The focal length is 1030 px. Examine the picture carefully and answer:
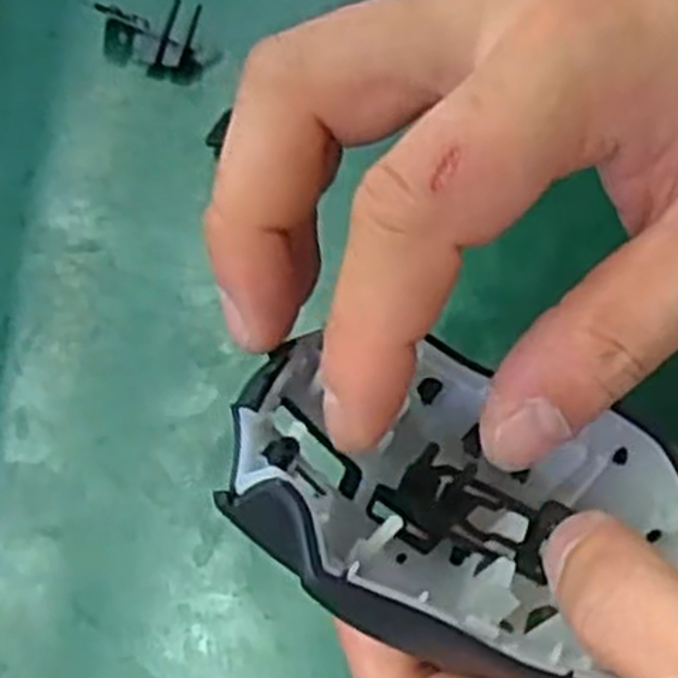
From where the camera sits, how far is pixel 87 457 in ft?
1.19

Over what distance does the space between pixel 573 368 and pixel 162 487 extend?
0.19 m

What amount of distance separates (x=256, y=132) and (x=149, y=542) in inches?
7.15

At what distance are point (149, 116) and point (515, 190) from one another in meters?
0.25

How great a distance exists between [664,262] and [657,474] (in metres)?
0.06

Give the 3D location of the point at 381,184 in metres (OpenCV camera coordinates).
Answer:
(0.008, -0.027, 0.190)

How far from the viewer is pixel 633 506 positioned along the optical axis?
0.24m

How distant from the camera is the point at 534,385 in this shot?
0.21 m

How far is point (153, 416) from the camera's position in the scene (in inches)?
14.45

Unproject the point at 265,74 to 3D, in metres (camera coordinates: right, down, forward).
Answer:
(-0.012, -0.048, 0.206)

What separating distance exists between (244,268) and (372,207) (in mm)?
36

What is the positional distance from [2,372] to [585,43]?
0.832ft

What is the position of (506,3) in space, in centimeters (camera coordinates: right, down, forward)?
(3.3, -6.4, 20.5)

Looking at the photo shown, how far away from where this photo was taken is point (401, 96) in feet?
0.69

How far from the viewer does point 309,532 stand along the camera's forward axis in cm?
19.4

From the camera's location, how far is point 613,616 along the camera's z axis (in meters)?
0.19

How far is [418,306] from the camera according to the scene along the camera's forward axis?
194mm

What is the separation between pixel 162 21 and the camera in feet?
1.39
